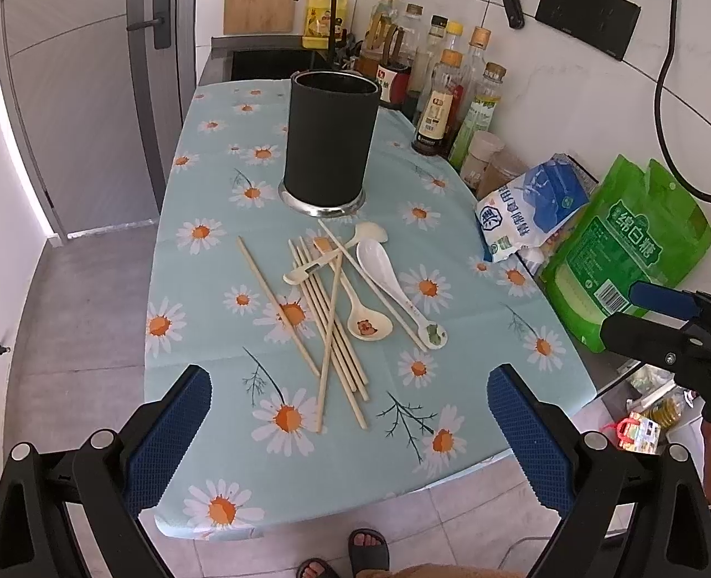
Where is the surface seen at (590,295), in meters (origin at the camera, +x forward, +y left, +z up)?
(0.347, -0.287, -0.011)

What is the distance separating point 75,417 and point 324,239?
1287 mm

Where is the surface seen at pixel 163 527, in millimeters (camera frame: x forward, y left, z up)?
(189, 151, -191)

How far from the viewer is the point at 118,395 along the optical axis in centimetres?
102.9

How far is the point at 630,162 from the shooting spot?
0.279 meters

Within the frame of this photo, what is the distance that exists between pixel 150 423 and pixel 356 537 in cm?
109.3

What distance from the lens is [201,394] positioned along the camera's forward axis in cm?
10.1

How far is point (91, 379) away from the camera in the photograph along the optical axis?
1.028 meters

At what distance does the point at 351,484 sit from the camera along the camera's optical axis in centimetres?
24.4

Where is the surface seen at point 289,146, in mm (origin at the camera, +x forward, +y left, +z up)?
(386, 81, 173)

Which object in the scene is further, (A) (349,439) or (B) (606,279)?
(B) (606,279)

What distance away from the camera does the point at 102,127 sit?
103.9 cm

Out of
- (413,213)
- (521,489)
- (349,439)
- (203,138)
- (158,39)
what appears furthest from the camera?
(521,489)

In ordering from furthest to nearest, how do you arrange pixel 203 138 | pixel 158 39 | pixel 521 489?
1. pixel 521 489
2. pixel 158 39
3. pixel 203 138

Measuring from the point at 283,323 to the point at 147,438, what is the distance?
0.259m

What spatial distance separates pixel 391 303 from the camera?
365 mm

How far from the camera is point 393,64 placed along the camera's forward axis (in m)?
0.638

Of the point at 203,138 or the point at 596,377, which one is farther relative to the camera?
the point at 203,138

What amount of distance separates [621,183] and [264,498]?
47.6 cm

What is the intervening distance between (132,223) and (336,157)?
159.9 cm

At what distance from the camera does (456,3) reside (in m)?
0.508

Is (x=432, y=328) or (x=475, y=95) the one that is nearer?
(x=432, y=328)

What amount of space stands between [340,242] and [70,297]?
1.561 metres
